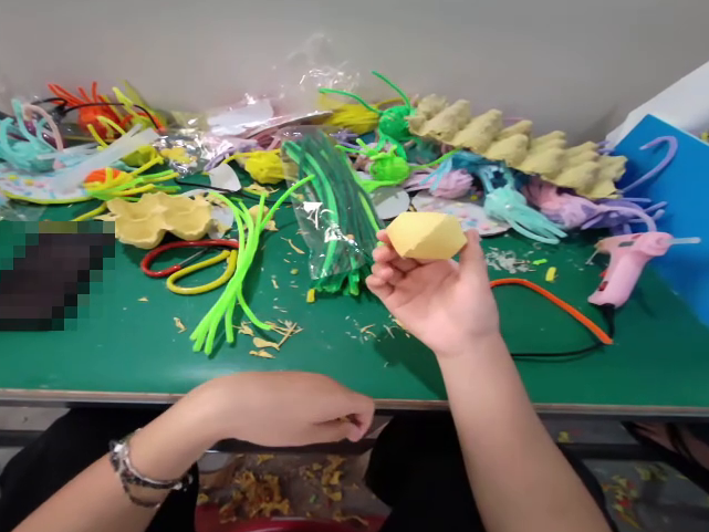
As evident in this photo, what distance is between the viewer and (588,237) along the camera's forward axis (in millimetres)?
538

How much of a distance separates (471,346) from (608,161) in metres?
0.45

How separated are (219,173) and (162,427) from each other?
0.42 metres

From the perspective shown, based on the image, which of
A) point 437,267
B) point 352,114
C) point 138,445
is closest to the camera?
point 138,445

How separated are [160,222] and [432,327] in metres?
0.32

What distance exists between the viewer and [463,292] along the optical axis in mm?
248

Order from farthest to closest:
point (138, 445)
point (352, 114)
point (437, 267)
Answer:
point (352, 114) > point (437, 267) > point (138, 445)

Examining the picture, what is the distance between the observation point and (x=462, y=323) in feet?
0.82

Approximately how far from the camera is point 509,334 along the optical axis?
0.38m

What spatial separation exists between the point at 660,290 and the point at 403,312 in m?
0.37

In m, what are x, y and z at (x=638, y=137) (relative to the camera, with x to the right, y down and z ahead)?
(0.376, -0.226, 0.545)

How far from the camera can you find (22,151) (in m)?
0.44

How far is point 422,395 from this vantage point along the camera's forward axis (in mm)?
306

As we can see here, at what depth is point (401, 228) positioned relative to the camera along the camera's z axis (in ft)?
0.77

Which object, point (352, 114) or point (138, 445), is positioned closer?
point (138, 445)

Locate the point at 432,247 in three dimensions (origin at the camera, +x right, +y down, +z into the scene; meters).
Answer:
(0.047, -0.014, 0.227)

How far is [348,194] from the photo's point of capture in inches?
16.81

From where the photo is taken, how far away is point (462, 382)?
0.861ft

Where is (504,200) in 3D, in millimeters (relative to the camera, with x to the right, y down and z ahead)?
(191, -110, 498)

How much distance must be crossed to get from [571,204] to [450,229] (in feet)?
1.13

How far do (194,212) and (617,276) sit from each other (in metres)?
0.47

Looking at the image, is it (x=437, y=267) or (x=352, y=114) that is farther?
(x=352, y=114)
